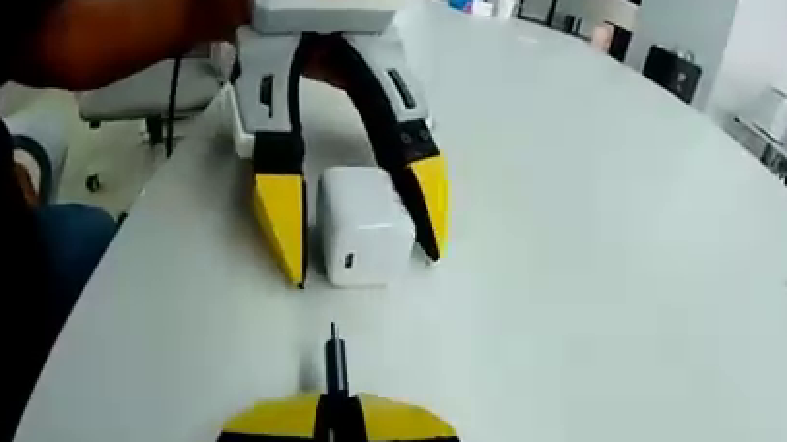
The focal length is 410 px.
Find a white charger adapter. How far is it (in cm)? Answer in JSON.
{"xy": [365, 221], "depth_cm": 16.9}
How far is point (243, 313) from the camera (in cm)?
16.6
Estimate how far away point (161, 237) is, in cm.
19.7
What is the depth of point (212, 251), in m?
0.19
